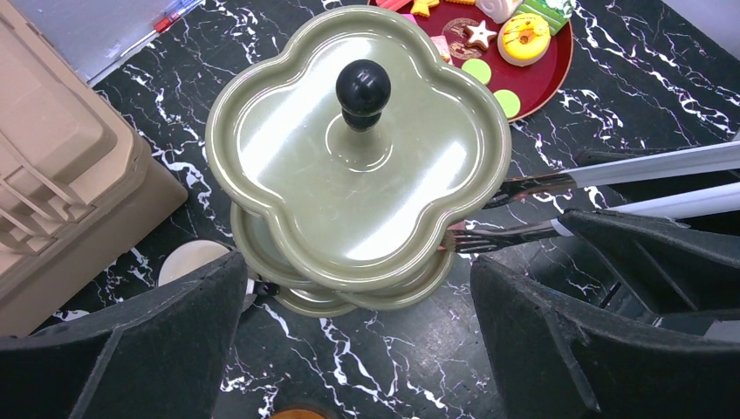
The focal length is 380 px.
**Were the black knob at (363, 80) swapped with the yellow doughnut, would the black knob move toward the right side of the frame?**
Yes

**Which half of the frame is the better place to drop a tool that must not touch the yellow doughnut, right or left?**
Left

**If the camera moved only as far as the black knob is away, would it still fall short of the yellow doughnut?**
Yes

